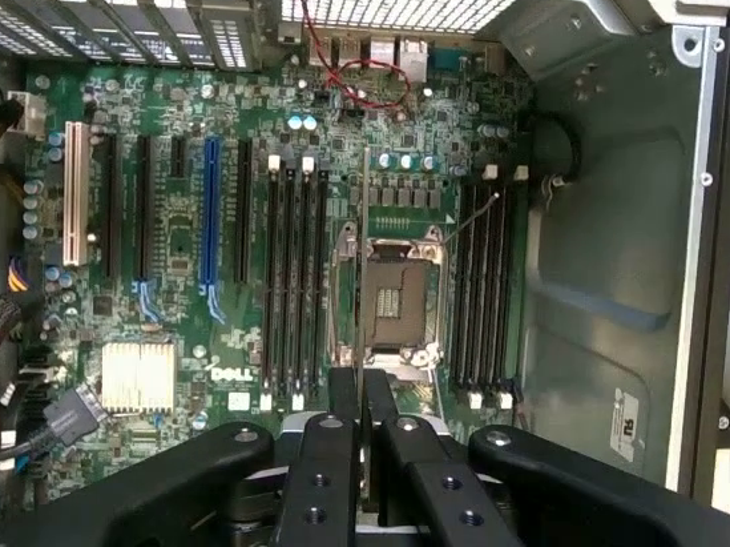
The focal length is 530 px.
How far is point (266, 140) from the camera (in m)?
0.334
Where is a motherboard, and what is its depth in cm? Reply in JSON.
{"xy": [206, 208], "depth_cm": 32.8}
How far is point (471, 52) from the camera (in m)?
0.332
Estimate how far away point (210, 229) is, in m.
0.326
